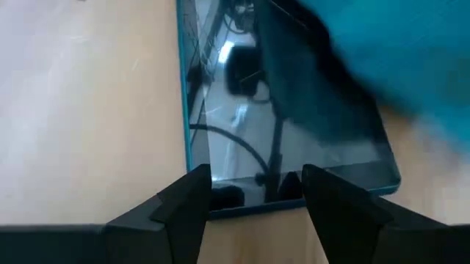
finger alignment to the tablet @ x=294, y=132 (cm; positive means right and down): [2.4, -0.9]
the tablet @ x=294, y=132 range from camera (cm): 14.0
